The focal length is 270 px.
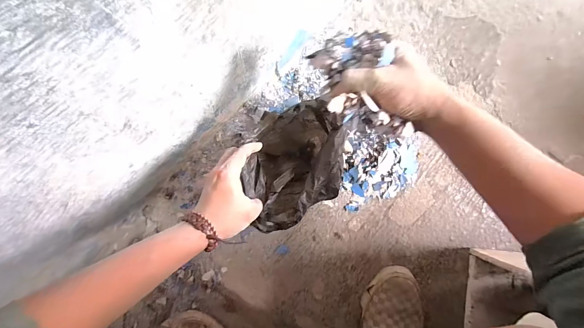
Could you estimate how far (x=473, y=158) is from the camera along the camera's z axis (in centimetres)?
25.1

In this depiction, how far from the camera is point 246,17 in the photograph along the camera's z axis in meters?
0.316

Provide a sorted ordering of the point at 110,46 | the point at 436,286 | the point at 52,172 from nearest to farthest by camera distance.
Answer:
the point at 110,46
the point at 52,172
the point at 436,286

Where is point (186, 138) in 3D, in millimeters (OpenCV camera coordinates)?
(-174, -42, 441)

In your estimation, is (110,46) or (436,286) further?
(436,286)

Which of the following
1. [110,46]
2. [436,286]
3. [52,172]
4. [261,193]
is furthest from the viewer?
[436,286]

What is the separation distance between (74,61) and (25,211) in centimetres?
19.1

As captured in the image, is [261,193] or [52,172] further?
[261,193]

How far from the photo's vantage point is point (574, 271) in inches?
8.11

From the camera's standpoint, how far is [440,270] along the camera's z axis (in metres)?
0.489

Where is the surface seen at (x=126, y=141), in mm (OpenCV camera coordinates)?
(-199, -27, 321)

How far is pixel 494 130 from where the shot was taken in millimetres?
231

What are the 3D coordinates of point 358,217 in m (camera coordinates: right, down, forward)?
(0.125, 0.101, 0.503)

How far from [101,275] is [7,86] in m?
0.166

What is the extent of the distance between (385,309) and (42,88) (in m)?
0.523

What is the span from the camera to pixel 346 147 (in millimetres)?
486

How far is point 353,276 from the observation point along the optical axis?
0.489m

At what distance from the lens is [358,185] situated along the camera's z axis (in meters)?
0.500

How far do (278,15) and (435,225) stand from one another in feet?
1.482

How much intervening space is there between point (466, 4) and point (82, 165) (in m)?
0.703

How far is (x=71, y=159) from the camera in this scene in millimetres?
275

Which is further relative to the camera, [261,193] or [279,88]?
[279,88]

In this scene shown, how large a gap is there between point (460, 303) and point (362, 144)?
1.132 ft
